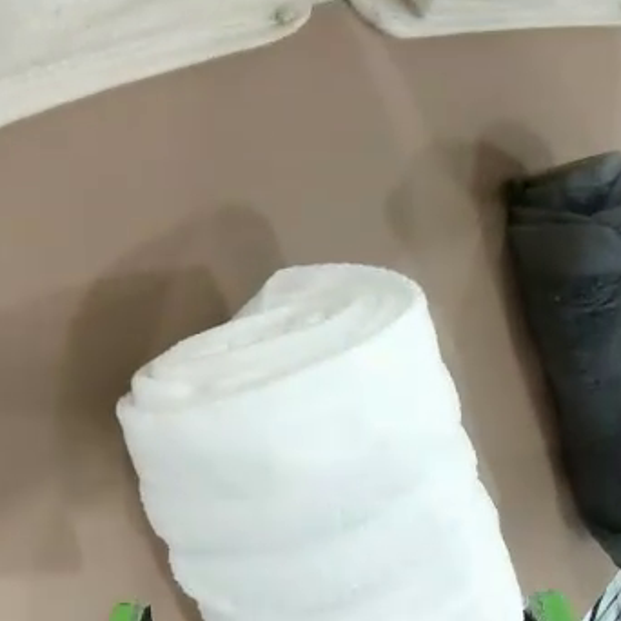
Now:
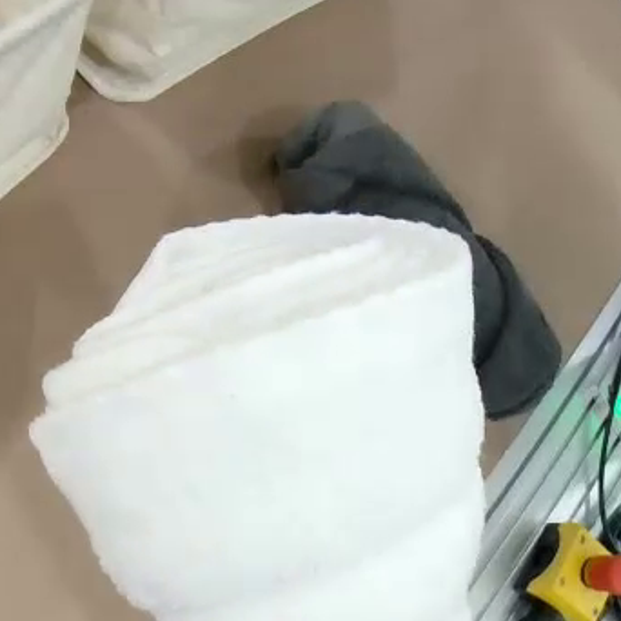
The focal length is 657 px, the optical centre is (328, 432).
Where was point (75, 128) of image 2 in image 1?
[307, 23]
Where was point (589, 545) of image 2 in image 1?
out of view
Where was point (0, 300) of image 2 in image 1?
[132, 225]
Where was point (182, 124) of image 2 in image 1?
[428, 88]
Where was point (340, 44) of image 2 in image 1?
[581, 82]
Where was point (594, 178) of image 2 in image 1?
out of view
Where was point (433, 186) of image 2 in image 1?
out of view
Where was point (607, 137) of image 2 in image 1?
out of view
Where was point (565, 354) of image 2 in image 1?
out of view
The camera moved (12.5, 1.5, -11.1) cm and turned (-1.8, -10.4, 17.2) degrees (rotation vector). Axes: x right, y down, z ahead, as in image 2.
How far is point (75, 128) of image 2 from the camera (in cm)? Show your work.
In image 1: (307, 23)
Lens distortion: too large to triangulate
Depth ≈ 31.8 cm
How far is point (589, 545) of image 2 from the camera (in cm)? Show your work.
In image 1: out of view, so can't triangulate
Depth ≈ 59.5 cm
